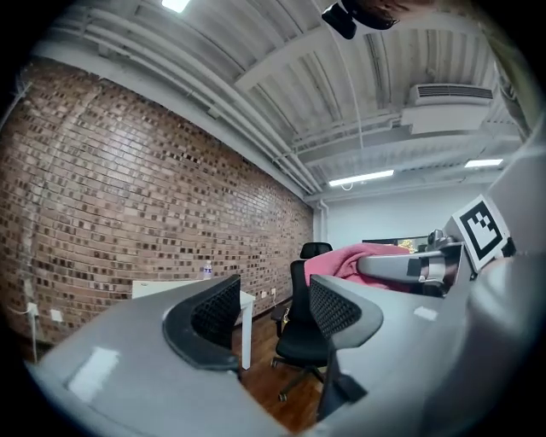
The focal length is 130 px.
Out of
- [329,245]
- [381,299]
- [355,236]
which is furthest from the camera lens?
[355,236]

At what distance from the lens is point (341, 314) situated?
67mm

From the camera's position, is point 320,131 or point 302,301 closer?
point 302,301

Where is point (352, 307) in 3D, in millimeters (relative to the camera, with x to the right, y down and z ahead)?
(47, 55, 60)

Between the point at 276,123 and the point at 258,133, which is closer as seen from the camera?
the point at 258,133

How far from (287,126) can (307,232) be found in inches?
98.98

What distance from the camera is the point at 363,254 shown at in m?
0.14

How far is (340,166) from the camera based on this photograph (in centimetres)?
257.7

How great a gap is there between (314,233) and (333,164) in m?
1.98

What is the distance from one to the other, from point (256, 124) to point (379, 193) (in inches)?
113.14

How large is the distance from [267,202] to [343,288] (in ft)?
6.56

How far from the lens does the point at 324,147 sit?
2.01 m

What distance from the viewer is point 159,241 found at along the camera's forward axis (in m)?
0.84

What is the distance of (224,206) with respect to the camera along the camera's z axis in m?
1.40

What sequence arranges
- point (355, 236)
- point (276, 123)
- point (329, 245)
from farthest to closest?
point (355, 236) → point (276, 123) → point (329, 245)

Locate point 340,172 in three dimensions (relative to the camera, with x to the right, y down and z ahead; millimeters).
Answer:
(1603, -1008, 2780)

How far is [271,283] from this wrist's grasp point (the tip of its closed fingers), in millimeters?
2143

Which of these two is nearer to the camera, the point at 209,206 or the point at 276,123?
the point at 209,206

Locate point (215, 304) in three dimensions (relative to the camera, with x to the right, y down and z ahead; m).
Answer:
(-0.039, 0.060, 0.072)

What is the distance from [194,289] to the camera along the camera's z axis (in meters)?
0.07

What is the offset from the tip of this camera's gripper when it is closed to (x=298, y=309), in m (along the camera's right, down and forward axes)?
(0.210, 0.777, 0.864)

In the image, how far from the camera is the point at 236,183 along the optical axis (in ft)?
5.15

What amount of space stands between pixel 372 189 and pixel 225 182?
2939 mm

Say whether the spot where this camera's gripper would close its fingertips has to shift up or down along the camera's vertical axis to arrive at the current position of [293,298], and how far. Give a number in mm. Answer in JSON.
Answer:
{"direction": "down", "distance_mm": 699}

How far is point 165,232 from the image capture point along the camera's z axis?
88.6 centimetres

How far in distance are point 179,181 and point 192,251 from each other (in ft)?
2.17

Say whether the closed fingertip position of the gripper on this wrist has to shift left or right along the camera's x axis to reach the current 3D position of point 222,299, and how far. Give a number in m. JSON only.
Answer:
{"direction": "left", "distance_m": 0.045}
